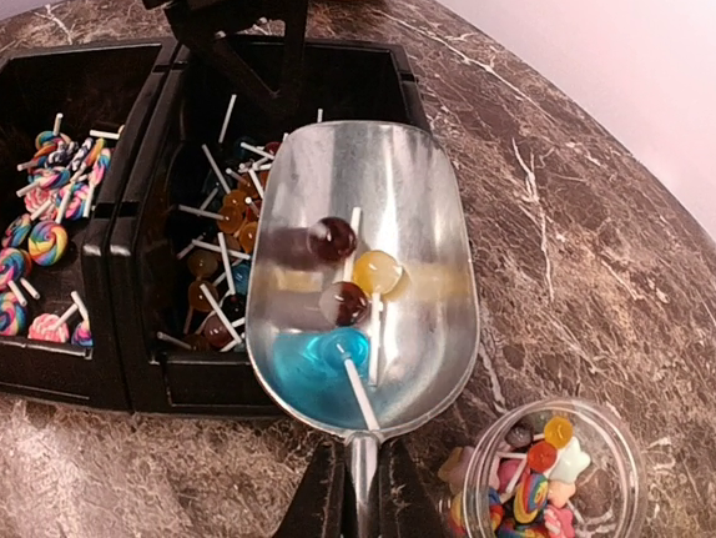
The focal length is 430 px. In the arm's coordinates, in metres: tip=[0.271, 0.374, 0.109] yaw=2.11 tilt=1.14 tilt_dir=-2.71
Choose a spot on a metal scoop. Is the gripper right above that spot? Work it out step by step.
Metal scoop: at (383, 169)
Spot straight below the gripper: (311, 490)
Offset right in the picture ≈ 0.005 m
Offset up in the picture ≈ 0.084 m
Picture right, in the arm's axes = (cos(yaw), sin(yaw)) = (cos(2.11), sin(2.11)) = (-0.513, 0.858)
Picture up, in the arm's axes = (-sin(yaw), cos(yaw)) = (-0.858, -0.513)
Move = offset right · picture right + offset up · picture up = 0.005 · (-0.513, 0.858) + 0.084 · (-0.858, -0.513) = (-0.075, -0.039) m
Goal = tip + move = (0.271, 0.374) + (-0.075, -0.039) = (0.196, 0.335) m
Distance to move = √((-0.075)² + (-0.039)²) = 0.085 m
Lined up (within 0.02 m)? 0.085 ≥ 0.02, so no
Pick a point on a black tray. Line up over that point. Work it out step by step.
Black tray: at (361, 81)
Spot straight below the gripper: (311, 490)
Offset right in the picture ≈ 0.005 m
Offset up in the picture ≈ 0.191 m
Picture right, in the arm's axes = (cos(yaw), sin(yaw)) = (cos(2.11), sin(2.11)) = (-0.513, 0.858)
Picture up, in the arm's axes = (-sin(yaw), cos(yaw)) = (-0.858, -0.513)
Move = offset right · picture right + offset up · picture up = 0.005 · (-0.513, 0.858) + 0.191 · (-0.858, -0.513) = (-0.166, -0.094) m
Goal = tip + move = (0.271, 0.374) + (-0.166, -0.094) = (0.105, 0.280) m
Distance to move = √((-0.166)² + (-0.094)²) = 0.191 m
Lined up already (within 0.02 m)? 0.191 ≥ 0.02, so no
